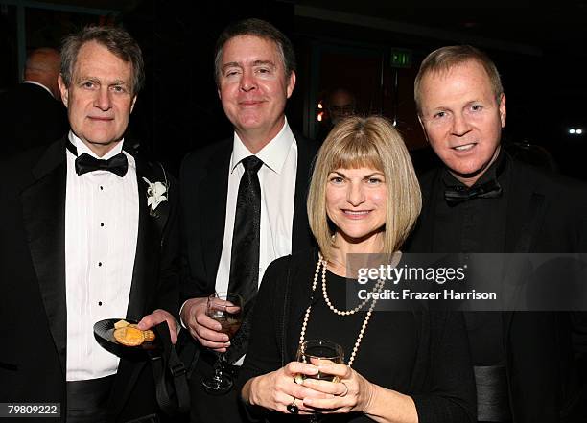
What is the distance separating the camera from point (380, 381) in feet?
5.65

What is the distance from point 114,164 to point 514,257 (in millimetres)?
1686

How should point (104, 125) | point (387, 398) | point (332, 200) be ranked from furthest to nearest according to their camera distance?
point (104, 125) → point (332, 200) → point (387, 398)

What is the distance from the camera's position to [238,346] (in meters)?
2.33

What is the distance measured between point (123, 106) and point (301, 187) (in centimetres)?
86

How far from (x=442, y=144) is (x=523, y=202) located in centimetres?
40

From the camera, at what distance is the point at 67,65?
2.32 meters

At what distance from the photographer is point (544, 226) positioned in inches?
82.0

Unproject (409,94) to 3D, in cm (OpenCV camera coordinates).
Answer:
(249, -252, 1157)

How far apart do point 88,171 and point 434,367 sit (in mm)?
1532

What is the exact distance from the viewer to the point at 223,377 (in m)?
2.31

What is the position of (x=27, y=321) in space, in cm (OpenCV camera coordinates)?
(-105, 43, 211)

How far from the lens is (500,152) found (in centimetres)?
229

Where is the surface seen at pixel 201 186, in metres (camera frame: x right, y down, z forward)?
(-0.45, -0.12, 2.61)

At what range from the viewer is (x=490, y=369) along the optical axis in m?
2.09

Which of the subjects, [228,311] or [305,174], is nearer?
[228,311]

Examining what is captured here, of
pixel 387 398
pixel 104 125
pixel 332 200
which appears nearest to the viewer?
pixel 387 398

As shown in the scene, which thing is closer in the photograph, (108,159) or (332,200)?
(332,200)

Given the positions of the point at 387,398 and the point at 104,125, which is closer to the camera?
the point at 387,398

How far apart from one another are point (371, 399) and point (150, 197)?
136 centimetres

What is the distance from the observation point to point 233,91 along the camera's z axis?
256 centimetres

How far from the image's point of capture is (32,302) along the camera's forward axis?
211cm

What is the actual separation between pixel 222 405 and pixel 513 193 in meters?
1.52
